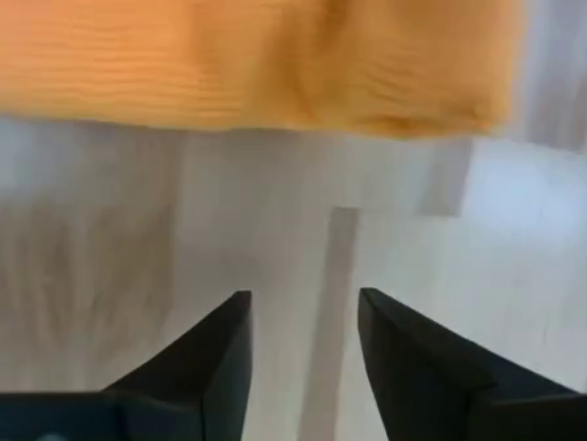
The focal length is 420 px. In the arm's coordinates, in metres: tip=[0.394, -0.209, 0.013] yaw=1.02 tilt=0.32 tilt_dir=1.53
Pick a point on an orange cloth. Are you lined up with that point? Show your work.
Orange cloth: pixel (215, 67)
Where the gripper would land: (288, 294)
Offset right in the image ≈ -0.022 m
Offset up in the image ≈ 0.058 m
Image right, in the arm's axes = (cos(yaw), sin(yaw)) = (cos(1.02), sin(1.02)) = (0.523, 0.852)
Image up, in the arm's axes = (-sin(yaw), cos(yaw)) = (-0.852, 0.523)
Move = offset right × image right + offset up × image up = -0.022 × (0.523, 0.852) + 0.058 × (-0.852, 0.523) = (-0.061, 0.012) m
Target = tip + move = (0.394, -0.209) + (-0.061, 0.012) = (0.333, -0.197) m
Distance to move = √((-0.061)² + 0.012²) = 0.062 m
Lined up (within 0.02 m)? 0.062 ≥ 0.02, so no
